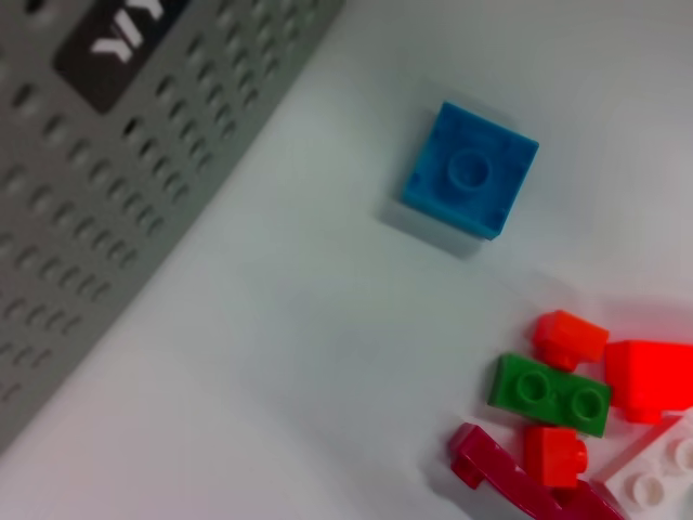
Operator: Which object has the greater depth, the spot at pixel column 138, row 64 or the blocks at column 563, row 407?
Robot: Of the spot at pixel column 138, row 64 and the blocks at column 563, row 407, the one sitting further away is the blocks at column 563, row 407.
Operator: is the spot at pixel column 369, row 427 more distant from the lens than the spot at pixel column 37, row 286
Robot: Yes.
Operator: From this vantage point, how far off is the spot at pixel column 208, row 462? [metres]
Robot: The spot at pixel column 208, row 462 is at a depth of 0.191 meters.
